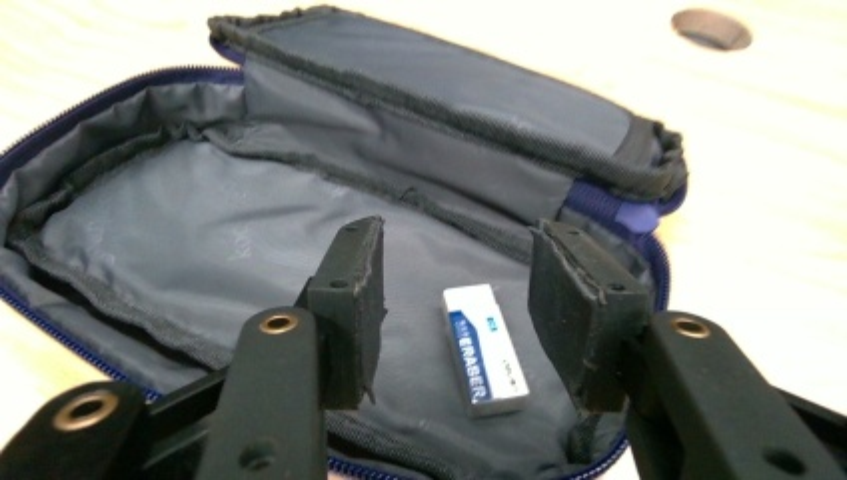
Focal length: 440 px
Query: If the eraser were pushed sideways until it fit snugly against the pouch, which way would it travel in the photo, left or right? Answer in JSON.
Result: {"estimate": "left"}
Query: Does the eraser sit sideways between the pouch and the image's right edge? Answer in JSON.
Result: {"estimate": "yes"}
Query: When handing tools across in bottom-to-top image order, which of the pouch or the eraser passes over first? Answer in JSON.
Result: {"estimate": "the eraser"}
